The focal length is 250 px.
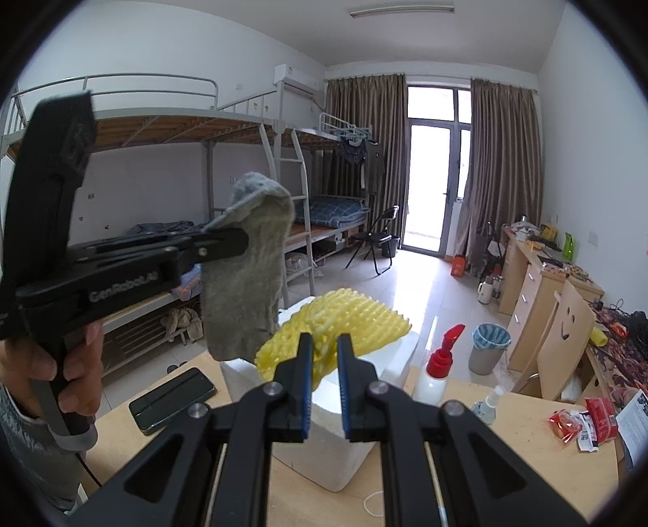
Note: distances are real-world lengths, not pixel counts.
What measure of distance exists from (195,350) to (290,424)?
1685 mm

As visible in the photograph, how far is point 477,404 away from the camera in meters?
0.257

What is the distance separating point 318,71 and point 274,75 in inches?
41.88

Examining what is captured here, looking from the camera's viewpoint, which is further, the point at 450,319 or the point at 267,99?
the point at 267,99

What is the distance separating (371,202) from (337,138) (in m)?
1.271

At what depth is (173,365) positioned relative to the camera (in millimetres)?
1263

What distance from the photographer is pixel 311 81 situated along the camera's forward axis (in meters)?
2.836

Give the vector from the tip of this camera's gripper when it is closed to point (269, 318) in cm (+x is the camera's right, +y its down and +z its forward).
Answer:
(-4.6, -0.2, 7.1)

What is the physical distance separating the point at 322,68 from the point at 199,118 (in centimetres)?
316.5

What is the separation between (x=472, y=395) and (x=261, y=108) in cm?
324.7

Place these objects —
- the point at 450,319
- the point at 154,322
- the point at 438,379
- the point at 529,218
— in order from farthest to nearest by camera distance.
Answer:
the point at 529,218 → the point at 450,319 → the point at 154,322 → the point at 438,379

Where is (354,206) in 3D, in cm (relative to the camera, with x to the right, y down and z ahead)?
(41.0, -95.3, 330.6)

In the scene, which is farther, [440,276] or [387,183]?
[387,183]

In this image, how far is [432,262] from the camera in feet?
10.515

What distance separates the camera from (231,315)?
0.177 m

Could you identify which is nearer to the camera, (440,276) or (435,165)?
(440,276)

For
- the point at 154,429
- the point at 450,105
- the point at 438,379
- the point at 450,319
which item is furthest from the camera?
the point at 450,105

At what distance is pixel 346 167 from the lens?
356.1cm

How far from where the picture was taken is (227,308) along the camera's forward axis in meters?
0.172

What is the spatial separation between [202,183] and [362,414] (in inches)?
104.12

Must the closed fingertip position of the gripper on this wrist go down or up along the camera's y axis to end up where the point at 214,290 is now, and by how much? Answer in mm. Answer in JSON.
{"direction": "up", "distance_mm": 27}

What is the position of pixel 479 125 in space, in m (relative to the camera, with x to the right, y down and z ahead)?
(2.032, -1.989, 2.339)

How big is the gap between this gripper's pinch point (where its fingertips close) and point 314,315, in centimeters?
1.8

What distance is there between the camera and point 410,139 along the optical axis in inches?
119.40

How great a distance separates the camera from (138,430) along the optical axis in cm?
25.4

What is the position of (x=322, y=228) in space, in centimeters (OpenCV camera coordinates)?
(-2.0, -56.9, 288.8)

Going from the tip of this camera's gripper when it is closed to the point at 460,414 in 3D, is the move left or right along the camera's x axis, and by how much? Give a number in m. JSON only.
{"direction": "right", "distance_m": 0.039}
